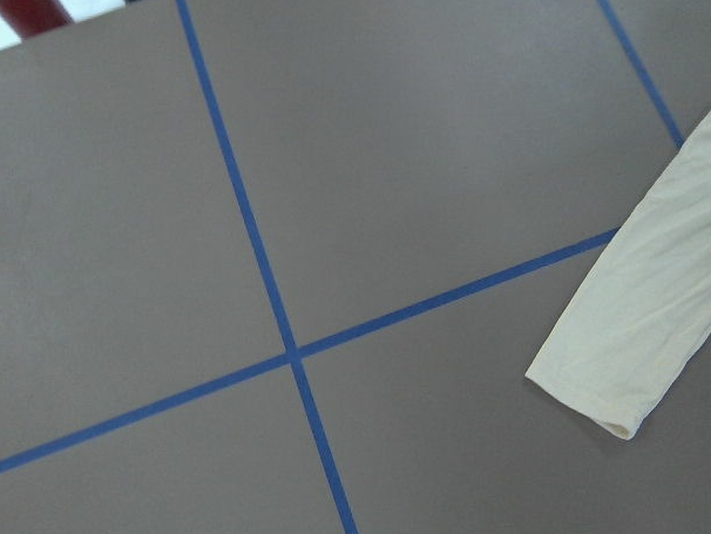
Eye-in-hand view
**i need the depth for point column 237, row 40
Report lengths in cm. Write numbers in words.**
fifty-six centimetres

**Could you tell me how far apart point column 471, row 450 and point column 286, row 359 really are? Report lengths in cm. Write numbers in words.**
seventeen centimetres

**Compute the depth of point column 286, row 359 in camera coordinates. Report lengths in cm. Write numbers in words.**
forty-seven centimetres

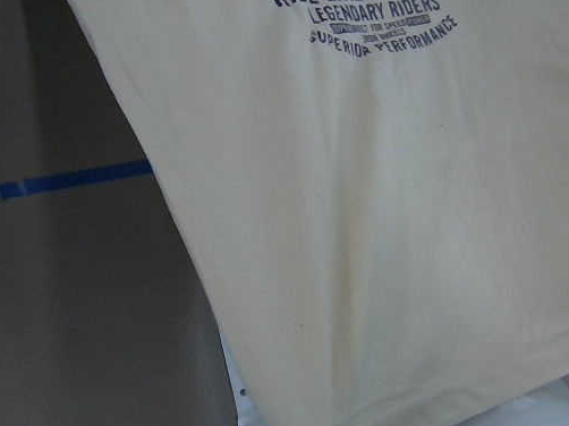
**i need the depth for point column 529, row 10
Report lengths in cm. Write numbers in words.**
forty-two centimetres

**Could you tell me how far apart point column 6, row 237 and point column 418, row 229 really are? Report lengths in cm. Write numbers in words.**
twenty-six centimetres

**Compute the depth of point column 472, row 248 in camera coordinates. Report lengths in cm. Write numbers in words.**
thirty-four centimetres

